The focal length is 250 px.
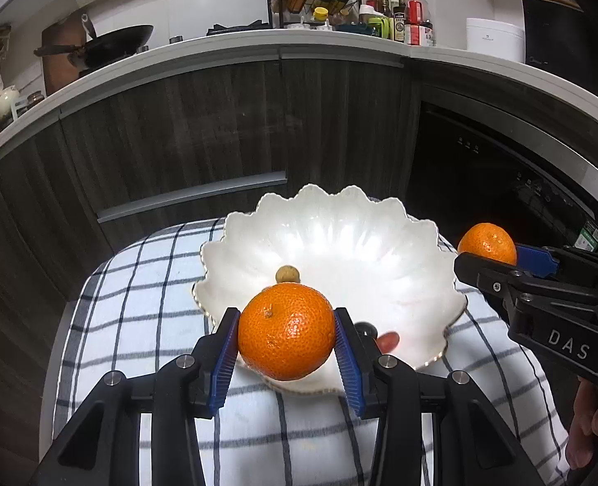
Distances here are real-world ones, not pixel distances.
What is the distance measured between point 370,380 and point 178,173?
0.665 m

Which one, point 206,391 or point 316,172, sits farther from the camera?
point 316,172

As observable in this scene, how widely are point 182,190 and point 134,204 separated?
0.155 meters

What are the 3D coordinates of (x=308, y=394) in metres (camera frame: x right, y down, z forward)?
(0.008, 0.104, 0.153)

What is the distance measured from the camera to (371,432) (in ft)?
0.567

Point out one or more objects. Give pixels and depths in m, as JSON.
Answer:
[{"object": "white bowl", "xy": [413, 257], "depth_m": 0.300}, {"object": "checked cloth", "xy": [132, 340], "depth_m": 0.237}]

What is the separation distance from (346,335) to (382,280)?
233mm

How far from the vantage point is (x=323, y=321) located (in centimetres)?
10.2

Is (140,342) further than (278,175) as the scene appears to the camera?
No

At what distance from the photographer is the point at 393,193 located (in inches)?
32.82

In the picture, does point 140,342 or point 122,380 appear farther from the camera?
point 140,342

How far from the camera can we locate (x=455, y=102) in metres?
0.468

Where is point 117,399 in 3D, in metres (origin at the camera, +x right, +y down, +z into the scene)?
(-0.051, 0.045, 0.048)

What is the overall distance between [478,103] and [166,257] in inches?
27.59

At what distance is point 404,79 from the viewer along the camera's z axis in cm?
57.7

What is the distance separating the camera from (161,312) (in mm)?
273

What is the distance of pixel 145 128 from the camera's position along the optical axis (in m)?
0.491

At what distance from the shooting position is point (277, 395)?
0.205 m
